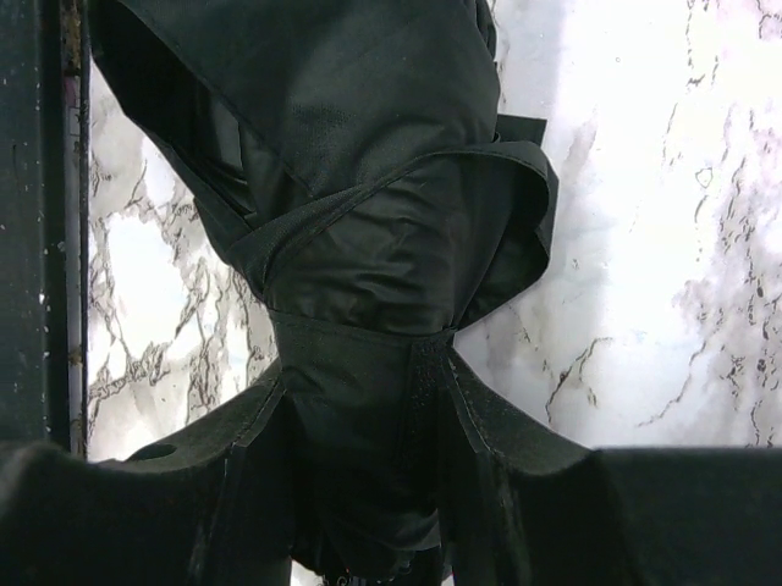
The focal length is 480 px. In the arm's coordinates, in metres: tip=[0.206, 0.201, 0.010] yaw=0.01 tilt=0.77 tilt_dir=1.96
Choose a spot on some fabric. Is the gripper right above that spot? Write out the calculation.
Fabric: pixel (340, 145)
Spot straight below the gripper: (386, 350)
Gap right in the picture ≈ 0.015 m (measured in the arm's xy plane; from this camera angle, the point appears left of the landing spot)
Gap up in the picture ≈ 0.057 m
Picture right, in the arm's axes = (cos(yaw), sin(yaw)) = (cos(0.01), sin(0.01)) = (1.000, 0.010)
Picture up, in the arm's axes = (-sin(yaw), cos(yaw)) = (-0.010, 1.000)
Move = gap right · picture right + gap up · picture up = 0.015 · (1.000, 0.010) + 0.057 · (-0.010, 1.000) = (0.014, 0.057) m
Goal = tip + move = (0.206, 0.201) + (0.014, 0.057) = (0.220, 0.258) m
Length of the move = √(0.014² + 0.057²) = 0.059 m
Lined up (within 0.02 m)? 0.059 ≥ 0.02, so no
